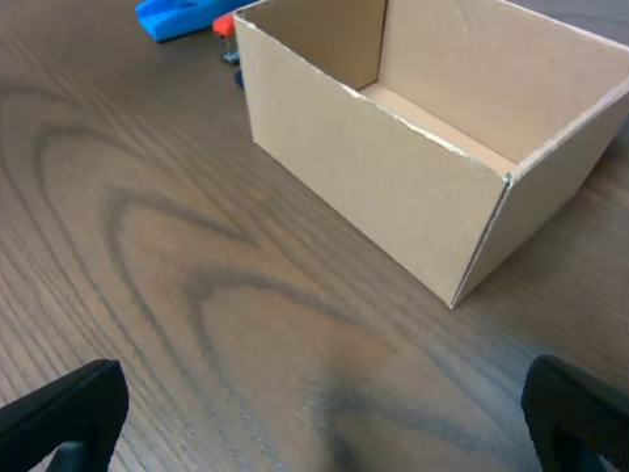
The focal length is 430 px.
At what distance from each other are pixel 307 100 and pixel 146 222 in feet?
0.436

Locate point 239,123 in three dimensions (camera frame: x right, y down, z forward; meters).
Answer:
(-0.061, -0.090, 0.342)

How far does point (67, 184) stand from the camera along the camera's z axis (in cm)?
30.3

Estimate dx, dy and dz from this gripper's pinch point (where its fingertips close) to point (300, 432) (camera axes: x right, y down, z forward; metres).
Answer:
(-0.007, 0.057, 0.103)

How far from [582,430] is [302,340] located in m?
0.164

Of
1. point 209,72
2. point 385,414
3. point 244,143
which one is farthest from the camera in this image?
point 209,72

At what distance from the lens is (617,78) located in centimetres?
21.6

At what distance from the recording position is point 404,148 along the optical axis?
0.636 feet

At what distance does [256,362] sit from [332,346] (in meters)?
0.040

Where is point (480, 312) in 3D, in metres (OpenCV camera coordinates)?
(0.092, 0.042, 0.234)

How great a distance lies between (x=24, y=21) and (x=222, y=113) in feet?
0.972

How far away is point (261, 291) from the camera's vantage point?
0.805 ft

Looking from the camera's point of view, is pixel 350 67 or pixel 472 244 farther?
pixel 350 67

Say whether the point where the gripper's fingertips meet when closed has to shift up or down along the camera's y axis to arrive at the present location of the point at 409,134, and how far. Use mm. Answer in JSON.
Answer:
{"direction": "up", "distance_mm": 79}

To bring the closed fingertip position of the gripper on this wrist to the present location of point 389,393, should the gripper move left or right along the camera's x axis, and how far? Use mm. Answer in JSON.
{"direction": "right", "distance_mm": 36}

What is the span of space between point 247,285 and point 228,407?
0.226ft

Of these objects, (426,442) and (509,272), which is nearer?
(426,442)

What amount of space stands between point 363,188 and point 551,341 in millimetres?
129

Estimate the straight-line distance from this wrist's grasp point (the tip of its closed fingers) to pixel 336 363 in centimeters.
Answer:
12.7

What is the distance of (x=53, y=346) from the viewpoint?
0.227 metres

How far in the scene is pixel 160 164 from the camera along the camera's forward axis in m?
0.314

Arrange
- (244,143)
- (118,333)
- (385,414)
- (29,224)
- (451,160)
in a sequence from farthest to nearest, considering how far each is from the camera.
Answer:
(244,143), (29,224), (118,333), (385,414), (451,160)

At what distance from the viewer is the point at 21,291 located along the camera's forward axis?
0.814 feet

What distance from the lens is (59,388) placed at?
0.076 m

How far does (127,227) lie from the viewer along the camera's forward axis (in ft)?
0.909

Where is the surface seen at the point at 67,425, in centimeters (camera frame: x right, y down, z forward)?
(-4.5, 3.4, 7.7)

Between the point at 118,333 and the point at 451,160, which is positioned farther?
the point at 118,333
